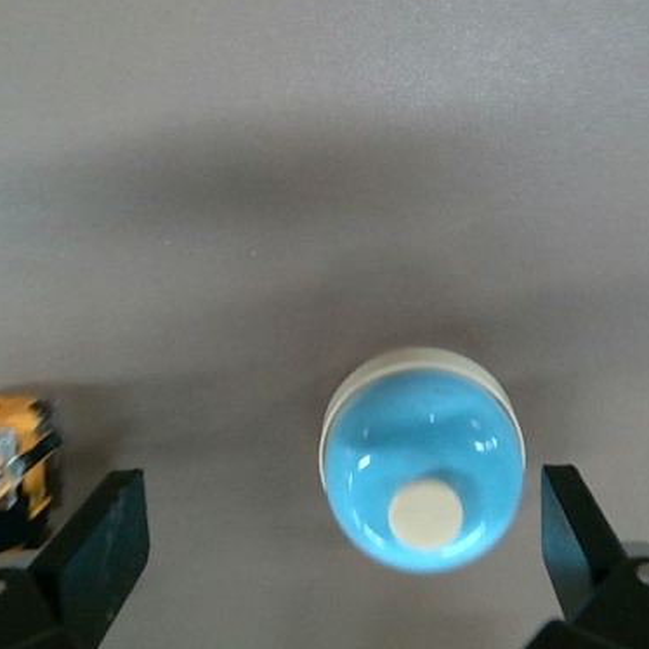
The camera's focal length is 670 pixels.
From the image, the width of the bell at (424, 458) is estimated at 60mm.
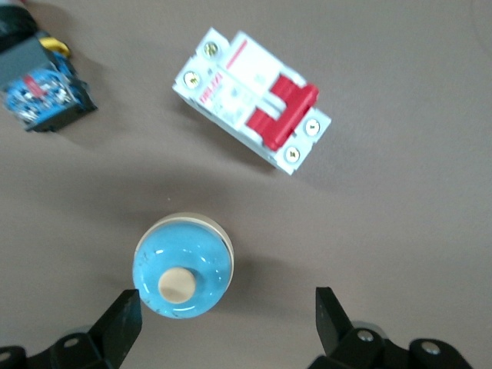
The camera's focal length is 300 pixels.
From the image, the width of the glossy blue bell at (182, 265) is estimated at 58mm.
